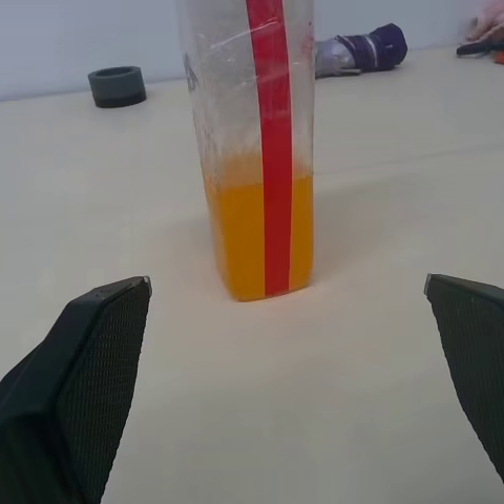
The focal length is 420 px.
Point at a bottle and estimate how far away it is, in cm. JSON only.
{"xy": [253, 147], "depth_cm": 16.5}
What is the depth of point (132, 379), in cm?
8.9
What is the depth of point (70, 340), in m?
0.067
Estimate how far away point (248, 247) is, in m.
0.185
